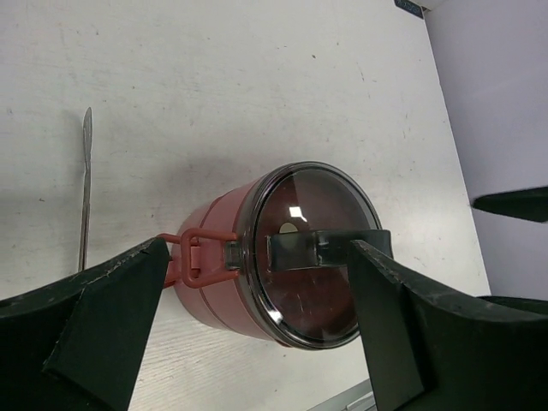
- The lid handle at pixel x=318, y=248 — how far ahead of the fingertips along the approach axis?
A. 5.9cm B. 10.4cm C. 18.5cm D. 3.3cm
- D
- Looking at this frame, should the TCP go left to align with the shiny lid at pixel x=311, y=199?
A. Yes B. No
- B
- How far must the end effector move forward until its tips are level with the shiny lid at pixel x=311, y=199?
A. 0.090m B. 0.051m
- A
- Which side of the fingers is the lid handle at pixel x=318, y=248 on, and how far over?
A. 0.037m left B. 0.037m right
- B
